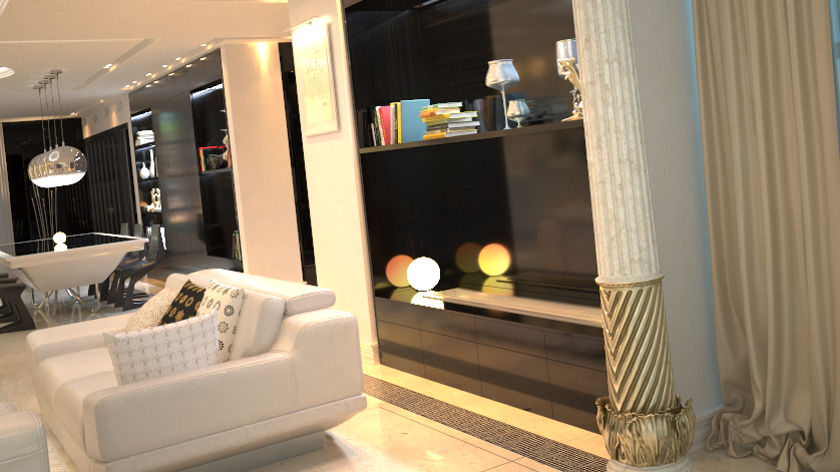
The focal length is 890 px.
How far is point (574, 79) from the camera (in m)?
4.028
